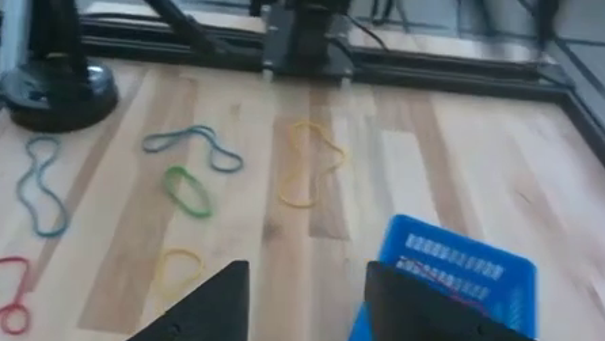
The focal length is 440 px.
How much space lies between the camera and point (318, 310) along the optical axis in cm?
35.7

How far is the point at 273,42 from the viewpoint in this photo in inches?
24.87

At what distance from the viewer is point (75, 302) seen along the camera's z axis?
32.9cm

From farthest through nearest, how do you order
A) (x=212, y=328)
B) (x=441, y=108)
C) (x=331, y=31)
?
1. (x=331, y=31)
2. (x=441, y=108)
3. (x=212, y=328)

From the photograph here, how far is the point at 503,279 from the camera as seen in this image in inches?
14.16

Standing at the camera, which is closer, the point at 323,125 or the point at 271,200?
the point at 271,200

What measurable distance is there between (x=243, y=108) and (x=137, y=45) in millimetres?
190

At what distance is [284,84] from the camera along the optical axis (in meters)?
0.607

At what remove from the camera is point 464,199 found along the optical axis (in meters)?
0.483

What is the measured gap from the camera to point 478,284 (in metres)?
0.371

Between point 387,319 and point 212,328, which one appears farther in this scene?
point 387,319

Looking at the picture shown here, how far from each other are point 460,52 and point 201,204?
0.505 metres

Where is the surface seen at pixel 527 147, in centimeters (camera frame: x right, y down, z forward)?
(27.6, -2.8, 57.0)

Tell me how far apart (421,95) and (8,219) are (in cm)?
52.1

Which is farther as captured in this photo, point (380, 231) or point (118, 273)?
point (380, 231)

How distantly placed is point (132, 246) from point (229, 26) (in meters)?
0.447

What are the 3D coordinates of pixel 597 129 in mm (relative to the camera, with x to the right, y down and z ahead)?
(369, -50, 587)

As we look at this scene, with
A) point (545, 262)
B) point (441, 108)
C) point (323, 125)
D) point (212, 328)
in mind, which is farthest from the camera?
point (441, 108)

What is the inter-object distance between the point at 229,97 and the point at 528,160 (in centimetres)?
37.3

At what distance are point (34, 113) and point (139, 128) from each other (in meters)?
0.111

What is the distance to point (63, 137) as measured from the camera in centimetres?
47.1

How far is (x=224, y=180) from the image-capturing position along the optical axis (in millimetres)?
456

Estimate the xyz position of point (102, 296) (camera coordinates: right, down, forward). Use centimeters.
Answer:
(-16.1, 10.1, 33.6)
